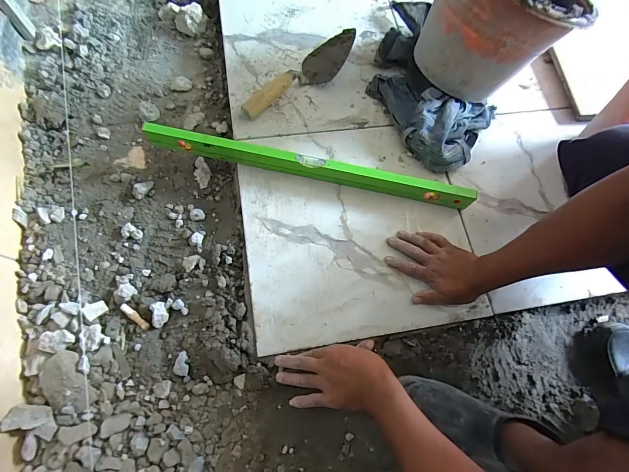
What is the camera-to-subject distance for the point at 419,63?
681 millimetres

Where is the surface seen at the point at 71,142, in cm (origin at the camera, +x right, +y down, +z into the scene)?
(-47.7, -18.2, 66.2)

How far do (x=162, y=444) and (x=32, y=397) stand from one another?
213 millimetres

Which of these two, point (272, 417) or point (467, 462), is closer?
point (467, 462)

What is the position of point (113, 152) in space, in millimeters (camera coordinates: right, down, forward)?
(-404, -167, 678)

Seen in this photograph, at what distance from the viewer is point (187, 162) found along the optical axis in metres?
0.673

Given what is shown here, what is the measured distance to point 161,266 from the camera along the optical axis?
59.9 cm

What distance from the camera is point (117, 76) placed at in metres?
0.749

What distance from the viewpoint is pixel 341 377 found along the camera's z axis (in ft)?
1.507

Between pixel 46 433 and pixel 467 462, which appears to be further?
pixel 46 433

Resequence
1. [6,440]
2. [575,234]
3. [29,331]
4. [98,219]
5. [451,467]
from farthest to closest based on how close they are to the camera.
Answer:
[98,219] → [29,331] → [6,440] → [575,234] → [451,467]

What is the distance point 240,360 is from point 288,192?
298 millimetres

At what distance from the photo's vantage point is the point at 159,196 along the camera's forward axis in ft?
2.124

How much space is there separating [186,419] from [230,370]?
95 millimetres

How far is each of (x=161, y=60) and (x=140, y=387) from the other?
0.693 m

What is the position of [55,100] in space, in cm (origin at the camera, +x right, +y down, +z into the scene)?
(-51.4, -26.8, 67.0)

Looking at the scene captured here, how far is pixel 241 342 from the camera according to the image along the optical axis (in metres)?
0.529

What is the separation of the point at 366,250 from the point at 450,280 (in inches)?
5.64

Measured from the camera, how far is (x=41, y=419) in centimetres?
48.2

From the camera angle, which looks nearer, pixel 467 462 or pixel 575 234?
pixel 467 462

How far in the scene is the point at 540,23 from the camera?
523mm

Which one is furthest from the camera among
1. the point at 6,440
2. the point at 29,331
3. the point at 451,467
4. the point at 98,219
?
the point at 98,219

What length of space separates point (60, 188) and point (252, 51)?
18.68 inches
